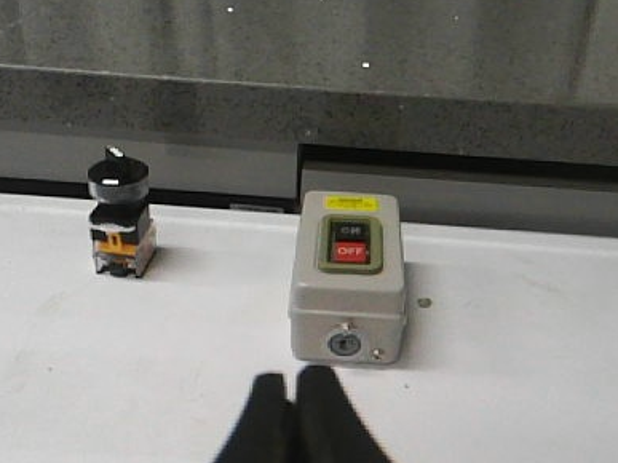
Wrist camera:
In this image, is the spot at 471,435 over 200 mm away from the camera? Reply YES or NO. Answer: YES.
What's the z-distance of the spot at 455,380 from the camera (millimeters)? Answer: About 406 mm.
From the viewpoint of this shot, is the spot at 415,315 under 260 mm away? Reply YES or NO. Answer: NO.
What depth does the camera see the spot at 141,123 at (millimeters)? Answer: About 511 mm.
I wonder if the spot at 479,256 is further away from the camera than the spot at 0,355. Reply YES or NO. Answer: YES.
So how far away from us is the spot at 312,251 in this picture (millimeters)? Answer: About 415 mm.
